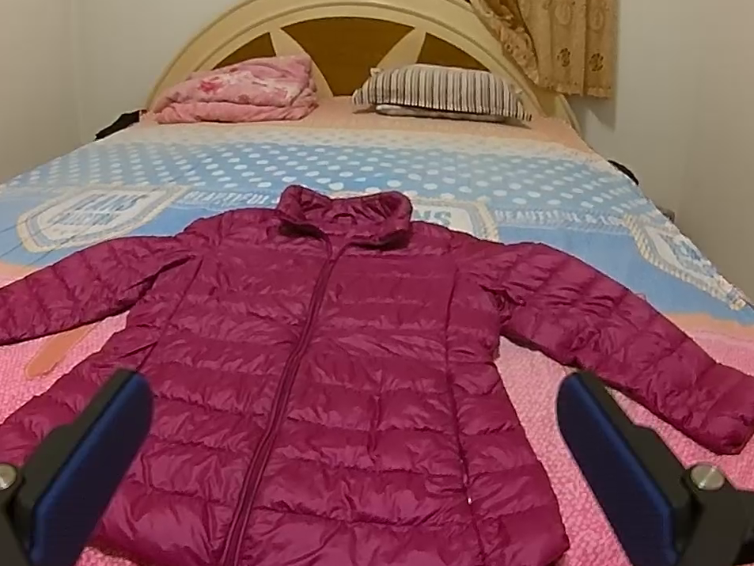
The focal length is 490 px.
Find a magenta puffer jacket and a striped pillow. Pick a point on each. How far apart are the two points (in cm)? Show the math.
Magenta puffer jacket: at (339, 443), depth ≈ 33.2 cm
Striped pillow: at (423, 89), depth ≈ 164.4 cm
Gap across the image ≈ 71.7 cm
Depth gap = 164.4 − 33.2 = 131.2 cm
Total distance = √(gap across the image² + depth gap²) = √(71.7² + 131.2²) = 149.5 cm
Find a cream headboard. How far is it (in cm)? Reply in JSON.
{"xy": [353, 22], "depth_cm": 186.3}
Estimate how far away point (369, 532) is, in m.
0.259
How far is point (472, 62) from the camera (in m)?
1.846
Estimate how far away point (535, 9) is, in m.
1.683
